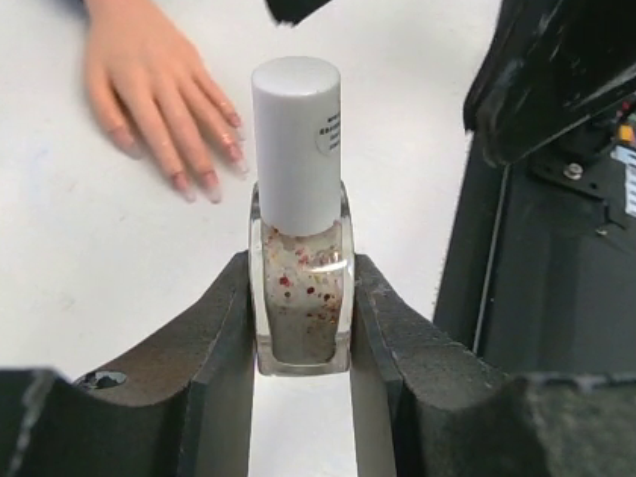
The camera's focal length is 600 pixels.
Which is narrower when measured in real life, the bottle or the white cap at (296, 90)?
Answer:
the white cap
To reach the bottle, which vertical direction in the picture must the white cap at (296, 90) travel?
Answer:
down
